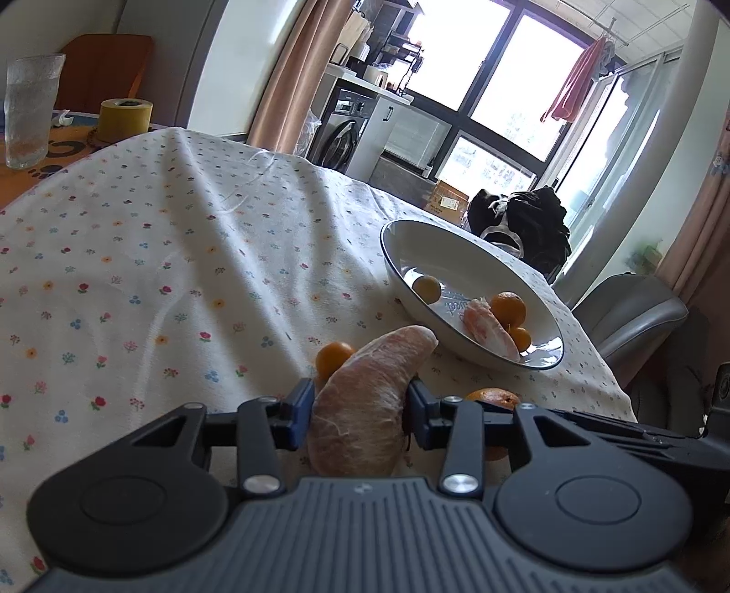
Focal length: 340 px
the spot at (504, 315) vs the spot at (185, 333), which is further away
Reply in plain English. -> That would be the spot at (504, 315).
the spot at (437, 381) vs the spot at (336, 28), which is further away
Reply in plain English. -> That would be the spot at (336, 28).
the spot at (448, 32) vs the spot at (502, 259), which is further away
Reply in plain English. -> That would be the spot at (448, 32).
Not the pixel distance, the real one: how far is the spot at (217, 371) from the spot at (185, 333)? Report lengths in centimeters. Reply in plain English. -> Approximately 3.1 centimetres.
